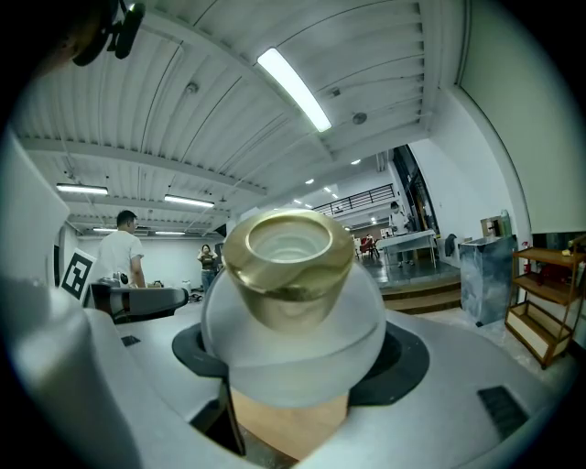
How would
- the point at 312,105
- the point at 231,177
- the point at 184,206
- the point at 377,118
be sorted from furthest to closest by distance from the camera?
the point at 184,206
the point at 231,177
the point at 377,118
the point at 312,105

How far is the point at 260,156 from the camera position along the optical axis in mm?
2335

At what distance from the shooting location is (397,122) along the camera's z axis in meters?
1.695

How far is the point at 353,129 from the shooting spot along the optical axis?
1.942 meters

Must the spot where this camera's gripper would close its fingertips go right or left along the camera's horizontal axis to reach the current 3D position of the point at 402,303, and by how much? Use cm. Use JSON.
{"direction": "right", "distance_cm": 152.0}

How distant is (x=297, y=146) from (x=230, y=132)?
3.777 feet

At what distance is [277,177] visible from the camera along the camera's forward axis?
317.8cm

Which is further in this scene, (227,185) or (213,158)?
(227,185)

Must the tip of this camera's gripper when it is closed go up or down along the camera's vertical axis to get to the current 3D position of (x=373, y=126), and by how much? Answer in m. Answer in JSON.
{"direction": "up", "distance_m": 1.933}

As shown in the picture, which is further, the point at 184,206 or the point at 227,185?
the point at 184,206

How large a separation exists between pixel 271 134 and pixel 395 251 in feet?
11.130

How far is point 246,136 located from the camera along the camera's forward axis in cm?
182.4

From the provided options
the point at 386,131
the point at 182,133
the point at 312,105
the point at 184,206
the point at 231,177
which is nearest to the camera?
the point at 312,105

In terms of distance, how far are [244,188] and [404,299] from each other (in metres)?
3.760

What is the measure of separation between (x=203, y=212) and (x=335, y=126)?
4.036 m

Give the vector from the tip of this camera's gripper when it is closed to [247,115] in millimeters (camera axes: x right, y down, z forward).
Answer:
(-618, -1633, 1353)

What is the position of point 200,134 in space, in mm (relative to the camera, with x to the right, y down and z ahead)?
(-1356, -1450, 1514)

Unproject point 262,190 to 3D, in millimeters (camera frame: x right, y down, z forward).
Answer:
(-860, -1152, 3546)

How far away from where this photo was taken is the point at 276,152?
2323 millimetres

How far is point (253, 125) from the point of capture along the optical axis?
5.405 ft

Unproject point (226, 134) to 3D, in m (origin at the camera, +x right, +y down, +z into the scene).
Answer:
(-1.007, -1.483, 1.665)

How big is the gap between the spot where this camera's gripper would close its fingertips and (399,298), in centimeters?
241.6

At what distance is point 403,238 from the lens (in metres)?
2.394

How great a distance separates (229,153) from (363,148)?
8.191 feet

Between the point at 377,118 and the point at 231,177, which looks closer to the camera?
the point at 377,118

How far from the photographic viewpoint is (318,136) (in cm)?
206.5

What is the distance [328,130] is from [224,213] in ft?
13.212
